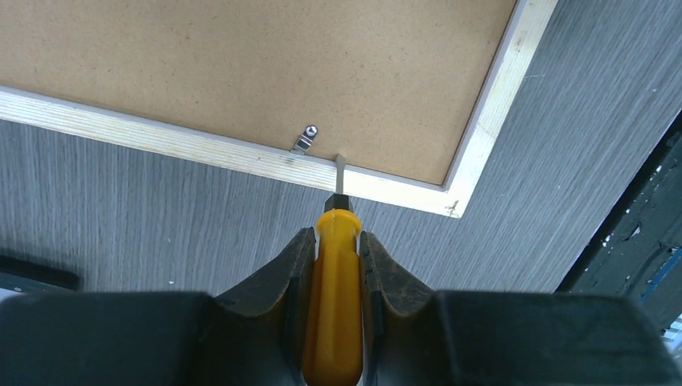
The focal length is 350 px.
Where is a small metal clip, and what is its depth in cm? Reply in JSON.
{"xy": [304, 142], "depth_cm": 20.4}
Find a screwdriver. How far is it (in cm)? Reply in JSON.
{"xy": [332, 354], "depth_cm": 9.3}
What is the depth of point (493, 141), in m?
0.20
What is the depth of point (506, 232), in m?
0.25
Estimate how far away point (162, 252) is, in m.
0.24
